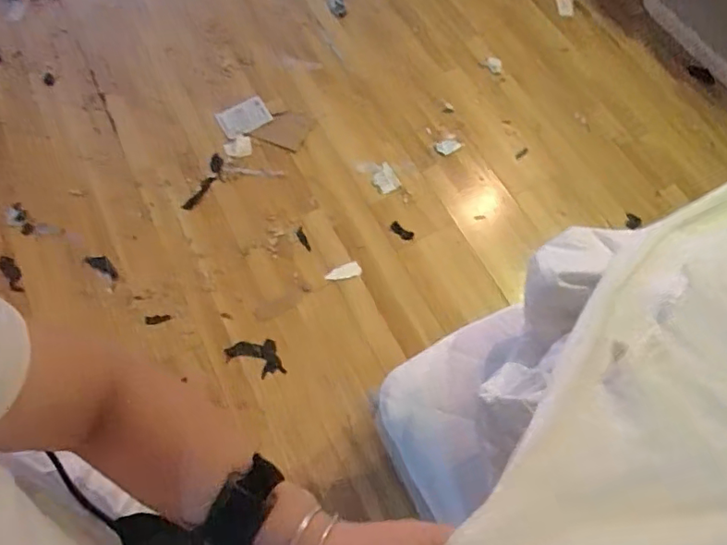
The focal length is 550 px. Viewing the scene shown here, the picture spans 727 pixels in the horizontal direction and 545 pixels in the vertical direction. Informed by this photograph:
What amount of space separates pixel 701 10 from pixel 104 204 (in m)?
2.118

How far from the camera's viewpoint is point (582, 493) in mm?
461

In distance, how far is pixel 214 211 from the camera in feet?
5.188

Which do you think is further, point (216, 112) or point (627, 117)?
point (627, 117)

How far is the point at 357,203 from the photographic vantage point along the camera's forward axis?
167.9 cm

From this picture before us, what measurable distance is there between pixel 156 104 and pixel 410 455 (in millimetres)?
1315

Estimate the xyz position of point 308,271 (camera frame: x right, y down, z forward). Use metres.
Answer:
(-0.161, -0.004, 1.571)

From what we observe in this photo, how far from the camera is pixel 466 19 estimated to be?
205.8 cm

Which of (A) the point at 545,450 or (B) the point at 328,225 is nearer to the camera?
(A) the point at 545,450

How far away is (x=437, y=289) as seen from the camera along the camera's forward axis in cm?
159.4

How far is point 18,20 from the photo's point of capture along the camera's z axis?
1571 mm

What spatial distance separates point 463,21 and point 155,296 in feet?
4.857

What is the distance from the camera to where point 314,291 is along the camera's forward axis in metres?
1.554

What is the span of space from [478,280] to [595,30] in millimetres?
1184

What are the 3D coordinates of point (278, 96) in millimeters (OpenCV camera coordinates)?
(-279, -576, 1776)

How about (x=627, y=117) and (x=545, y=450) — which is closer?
(x=545, y=450)

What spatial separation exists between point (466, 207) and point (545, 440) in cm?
130.1

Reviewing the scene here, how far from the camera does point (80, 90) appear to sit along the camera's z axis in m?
1.609

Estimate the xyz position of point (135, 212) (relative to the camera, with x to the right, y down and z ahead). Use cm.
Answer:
(-65.0, -17.0, 153.0)

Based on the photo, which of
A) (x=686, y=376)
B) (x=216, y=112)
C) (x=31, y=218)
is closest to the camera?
(x=686, y=376)

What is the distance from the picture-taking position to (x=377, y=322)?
1.508 metres

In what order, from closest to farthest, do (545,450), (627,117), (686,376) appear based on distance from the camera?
(545,450) → (686,376) → (627,117)

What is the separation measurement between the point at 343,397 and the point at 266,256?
460 millimetres
